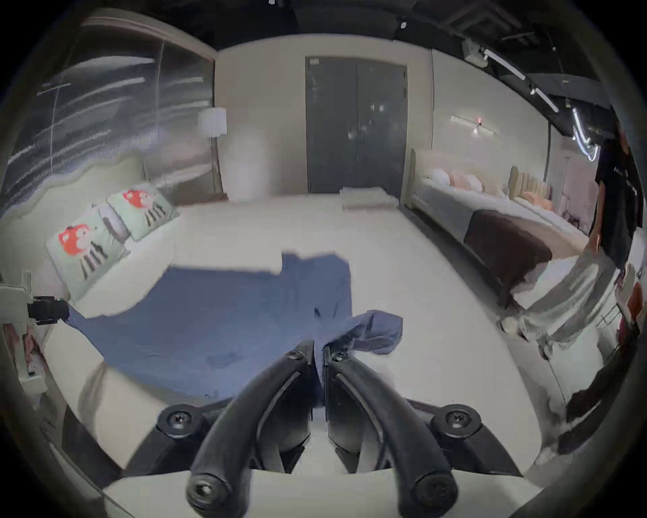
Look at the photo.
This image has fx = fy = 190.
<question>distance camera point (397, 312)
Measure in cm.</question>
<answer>39.6 cm</answer>
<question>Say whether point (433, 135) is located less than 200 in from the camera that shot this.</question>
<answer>yes</answer>
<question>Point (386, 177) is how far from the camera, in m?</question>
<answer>2.612 m</answer>
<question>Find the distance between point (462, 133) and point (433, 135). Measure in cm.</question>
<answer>59.2 cm</answer>
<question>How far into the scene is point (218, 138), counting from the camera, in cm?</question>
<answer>218.3 cm</answer>
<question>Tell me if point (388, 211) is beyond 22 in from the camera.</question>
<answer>yes</answer>
